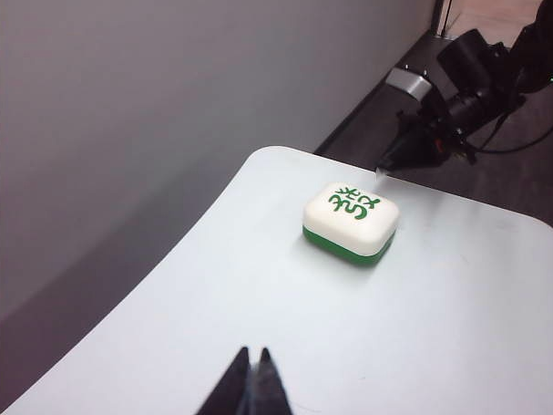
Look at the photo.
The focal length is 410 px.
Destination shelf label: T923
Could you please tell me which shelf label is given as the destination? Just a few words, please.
Shelf label T923
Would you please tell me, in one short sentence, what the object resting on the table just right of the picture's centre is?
It is a mahjong tile with a Chinese character on it.
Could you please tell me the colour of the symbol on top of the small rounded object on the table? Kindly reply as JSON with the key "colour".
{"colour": "green"}
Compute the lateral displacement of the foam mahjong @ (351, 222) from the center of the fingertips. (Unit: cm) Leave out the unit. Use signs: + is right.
7.2
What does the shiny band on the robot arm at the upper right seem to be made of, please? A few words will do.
Silvery metal
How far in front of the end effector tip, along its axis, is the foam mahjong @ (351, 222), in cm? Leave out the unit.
33.4
